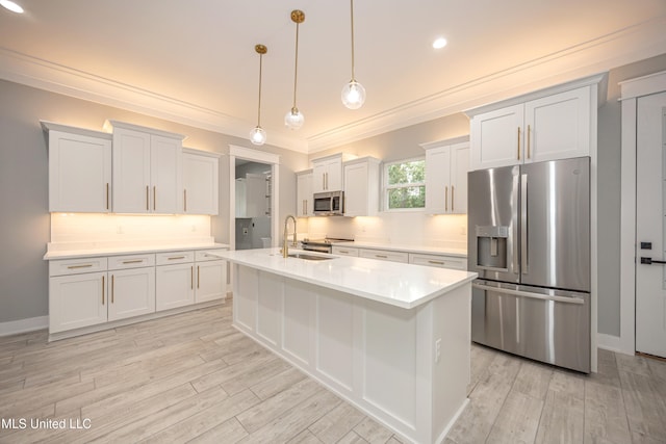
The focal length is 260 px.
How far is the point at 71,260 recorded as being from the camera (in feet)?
9.55

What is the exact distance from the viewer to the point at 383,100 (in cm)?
399

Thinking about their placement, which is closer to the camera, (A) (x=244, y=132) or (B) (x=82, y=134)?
(B) (x=82, y=134)

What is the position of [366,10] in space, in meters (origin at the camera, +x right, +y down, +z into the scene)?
(0.29, -1.83, 2.29)

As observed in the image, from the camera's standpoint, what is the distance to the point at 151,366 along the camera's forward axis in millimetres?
2357

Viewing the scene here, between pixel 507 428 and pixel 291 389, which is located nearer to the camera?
pixel 507 428

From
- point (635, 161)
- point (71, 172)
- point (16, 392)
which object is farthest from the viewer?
point (71, 172)

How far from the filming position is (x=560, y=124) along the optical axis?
94.3 inches

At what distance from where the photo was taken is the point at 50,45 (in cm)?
273

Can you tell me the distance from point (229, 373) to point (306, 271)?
3.90 feet

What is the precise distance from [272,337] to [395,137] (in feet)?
11.8

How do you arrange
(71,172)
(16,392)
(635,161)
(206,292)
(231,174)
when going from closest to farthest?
(16,392) < (635,161) < (71,172) < (206,292) < (231,174)

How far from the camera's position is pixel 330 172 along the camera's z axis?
5.05 metres

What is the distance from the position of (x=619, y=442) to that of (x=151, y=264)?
450cm

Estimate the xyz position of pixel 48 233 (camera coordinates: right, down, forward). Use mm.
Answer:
(-3425, 138, 3182)

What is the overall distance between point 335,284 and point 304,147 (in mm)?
4877

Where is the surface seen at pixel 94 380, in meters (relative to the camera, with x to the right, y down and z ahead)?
(-1.94, 1.29, 2.15)

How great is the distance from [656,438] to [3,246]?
229 inches

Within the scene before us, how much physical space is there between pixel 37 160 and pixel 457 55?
496 cm

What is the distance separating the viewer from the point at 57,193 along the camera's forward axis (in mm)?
3041

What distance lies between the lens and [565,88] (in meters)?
2.34

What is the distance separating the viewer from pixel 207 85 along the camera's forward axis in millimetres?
3582

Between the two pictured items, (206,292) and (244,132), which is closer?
(206,292)
